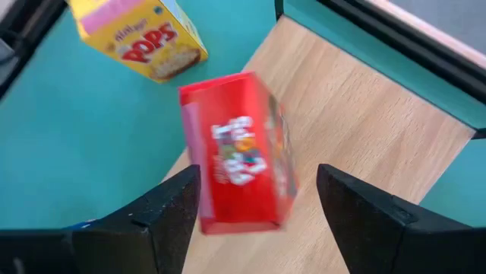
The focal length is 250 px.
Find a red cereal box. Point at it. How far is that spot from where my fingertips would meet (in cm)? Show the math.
Where the fingertips would meet: at (265, 178), depth ≈ 10.9 cm
Red cereal box: at (235, 125), depth ≈ 11.4 cm
Forward = object depth − fingertip depth = 11.4 − 10.9 = 0.5 cm
Right of the fingertips ≈ -1.3 cm
Down from the fingertips ≈ -2.3 cm
Distance = √(forward² + right² + down²) = √(0.5² + (-1.3)² + (-2.3)²) = 2.7 cm
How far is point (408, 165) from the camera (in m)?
0.212
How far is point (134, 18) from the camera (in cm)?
19.3
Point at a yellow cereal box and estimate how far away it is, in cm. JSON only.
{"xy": [140, 30], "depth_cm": 20.8}
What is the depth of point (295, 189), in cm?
21.6
